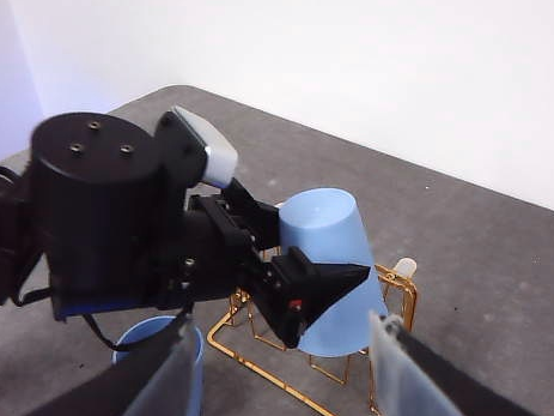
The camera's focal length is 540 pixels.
Q1. Range to the rack at pixel 298,393, in mm? Answer in JSON.
A1. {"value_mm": 582}

Q2. From this vantage point, how far off is the spot at pixel 40,128, in mm? Answer in JSON.
A2. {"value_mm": 271}

Q3. Depth of the spot at pixel 66,20 from the viewer, in mm? Answer in JSON.
A3. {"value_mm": 1294}

Q4. Is the spot at pixel 206,89 or is the spot at pixel 69,146 the farther one from the camera? Answer in JSON.
A4. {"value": "spot at pixel 206,89"}

Q5. What is the depth value of the spot at pixel 2,154, in mm? Answer in JSON.
A5. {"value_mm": 1472}

Q6. how far away is the spot at pixel 260,62 from the camera in this shot
(in mm) Answer in JSON.
A6. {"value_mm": 1042}

